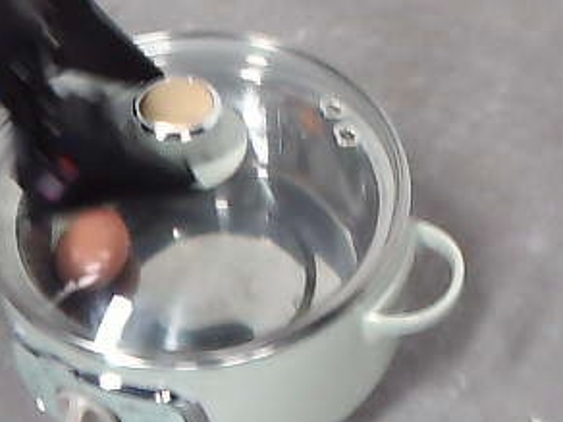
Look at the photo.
If you measured from the camera, would the reddish-brown egg at pixel (95, 245) or the pot at pixel (255, 374) be closer? The pot, I think.
If you measured from the camera, would the point at (461, 116) or the point at (145, 145) be closer? The point at (145, 145), I think.
If you measured from the camera, would the point at (550, 105) or the point at (255, 185) be closer? The point at (255, 185), I think.
If you measured from the camera, would the point at (434, 372) or the point at (151, 66) be closer? The point at (151, 66), I think.
Compute the depth of the point at (39, 303) in camera coordinates. The depth is 44.0 centimetres.
what's the real distance the pot at pixel (255, 374) to the reddish-brown egg at pixel (95, 245) About 16.3 centimetres.
